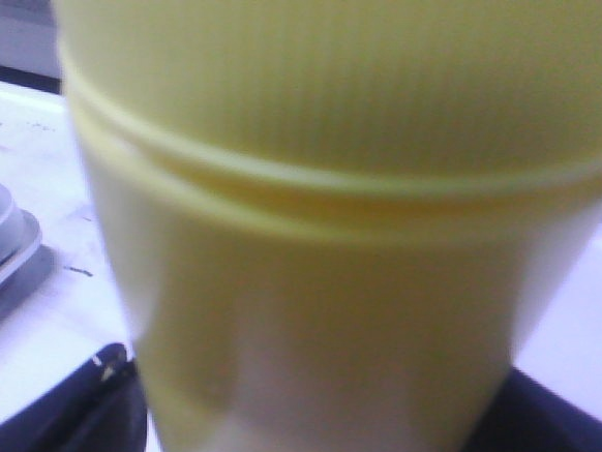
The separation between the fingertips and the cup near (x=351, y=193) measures 4.4cm.
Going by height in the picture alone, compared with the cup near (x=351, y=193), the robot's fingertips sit lower.
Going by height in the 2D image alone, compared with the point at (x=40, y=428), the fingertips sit higher.
